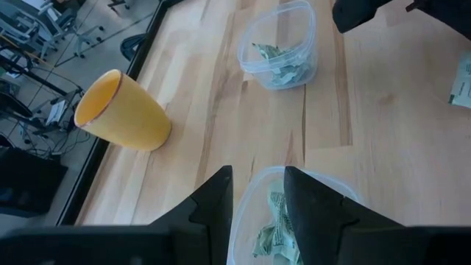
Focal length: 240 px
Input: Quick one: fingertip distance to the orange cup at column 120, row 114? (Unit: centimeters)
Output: about 23.2 cm
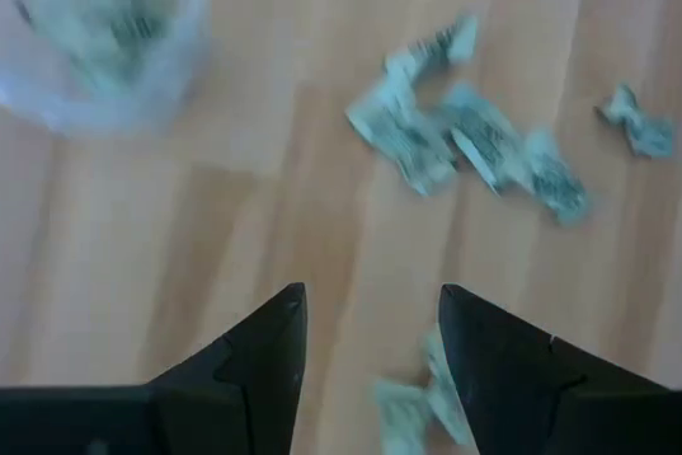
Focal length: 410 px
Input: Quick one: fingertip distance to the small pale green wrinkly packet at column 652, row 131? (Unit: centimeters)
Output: about 19.3 cm
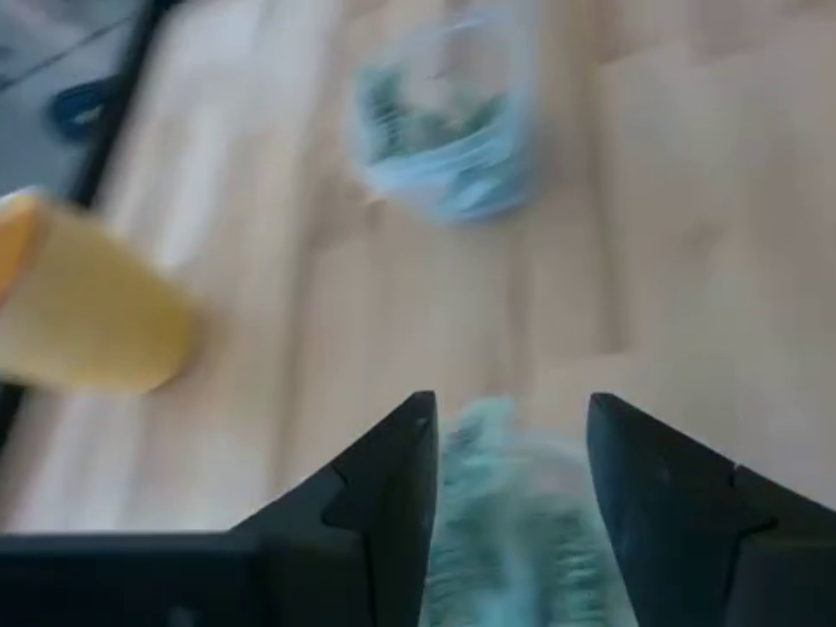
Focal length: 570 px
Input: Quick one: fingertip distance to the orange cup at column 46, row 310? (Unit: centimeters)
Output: about 24.4 cm
